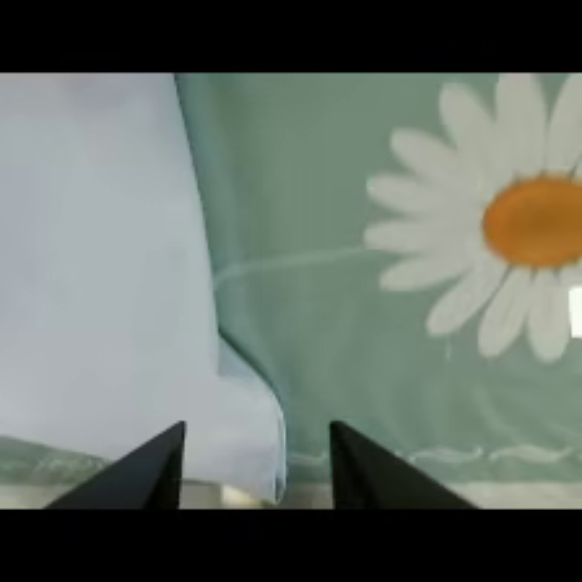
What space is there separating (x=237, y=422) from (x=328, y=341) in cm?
7.9

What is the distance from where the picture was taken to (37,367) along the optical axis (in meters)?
0.34

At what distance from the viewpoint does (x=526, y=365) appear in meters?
0.25

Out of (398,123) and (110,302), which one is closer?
(398,123)

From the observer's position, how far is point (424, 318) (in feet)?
0.83

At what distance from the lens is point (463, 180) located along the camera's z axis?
214 millimetres

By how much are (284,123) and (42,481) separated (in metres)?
0.30

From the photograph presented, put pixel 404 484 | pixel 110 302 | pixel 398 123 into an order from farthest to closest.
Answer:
pixel 110 302 → pixel 398 123 → pixel 404 484

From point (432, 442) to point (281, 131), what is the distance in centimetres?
16.8

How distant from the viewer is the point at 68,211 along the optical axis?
0.883ft

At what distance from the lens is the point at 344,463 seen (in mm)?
174

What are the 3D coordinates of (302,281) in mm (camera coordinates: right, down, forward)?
(22, -18, 257)

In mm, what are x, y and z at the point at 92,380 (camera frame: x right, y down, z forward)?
(-89, 32, 332)

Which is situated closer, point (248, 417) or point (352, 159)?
point (352, 159)

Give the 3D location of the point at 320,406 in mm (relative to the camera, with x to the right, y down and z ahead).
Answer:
(34, 42, 299)

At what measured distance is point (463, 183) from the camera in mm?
214

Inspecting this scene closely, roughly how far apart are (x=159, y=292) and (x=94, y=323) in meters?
0.05

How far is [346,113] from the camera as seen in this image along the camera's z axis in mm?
211

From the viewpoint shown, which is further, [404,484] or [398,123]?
[398,123]

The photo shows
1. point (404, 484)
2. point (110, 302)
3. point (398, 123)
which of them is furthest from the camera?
point (110, 302)

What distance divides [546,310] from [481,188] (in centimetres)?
5.9

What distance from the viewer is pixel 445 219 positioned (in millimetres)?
224

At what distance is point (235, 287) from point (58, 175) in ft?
0.30
